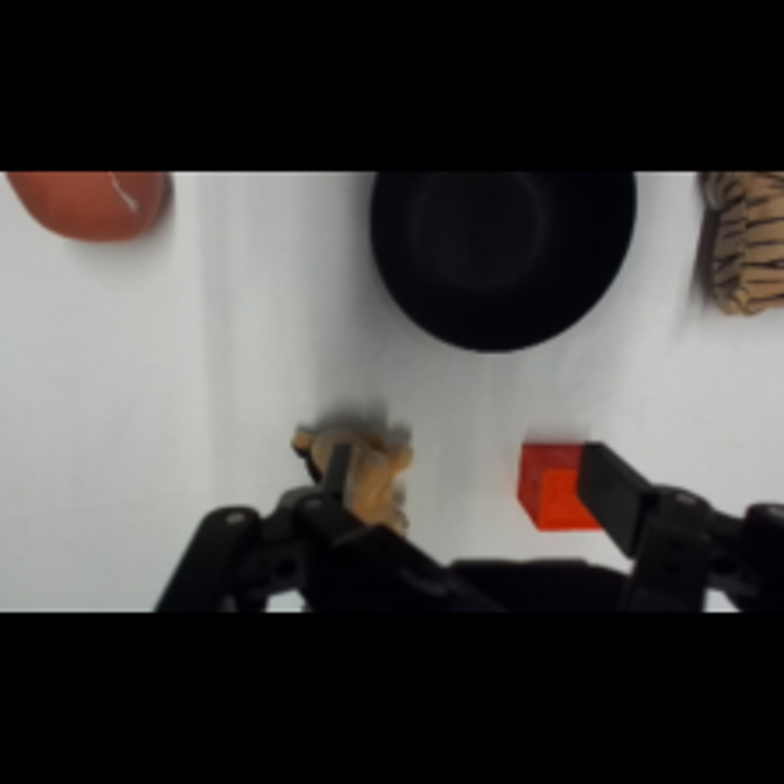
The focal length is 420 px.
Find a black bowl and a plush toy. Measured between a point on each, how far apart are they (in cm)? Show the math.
Black bowl: at (481, 260), depth ≈ 34.4 cm
Plush toy: at (376, 463), depth ≈ 32.0 cm
Difference across the image ≈ 18.2 cm
Depth difference = 34.4 - 32.0 = 2.4 cm
Total distance = √(difference across the image² + depth difference²) = √(18.2² + 2.4²) = 18.4 cm
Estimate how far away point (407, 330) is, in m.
0.360
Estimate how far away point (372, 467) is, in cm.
31.9
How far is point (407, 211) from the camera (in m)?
0.326
